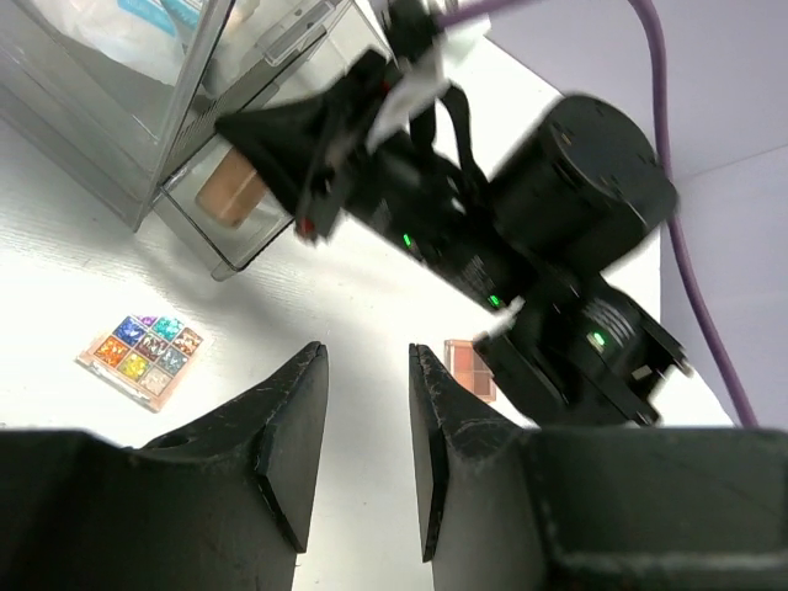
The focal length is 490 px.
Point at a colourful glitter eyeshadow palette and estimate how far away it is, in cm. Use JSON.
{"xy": [145, 356], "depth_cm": 37.3}
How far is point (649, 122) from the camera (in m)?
0.751
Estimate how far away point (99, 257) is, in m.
0.367
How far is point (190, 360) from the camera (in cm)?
39.1
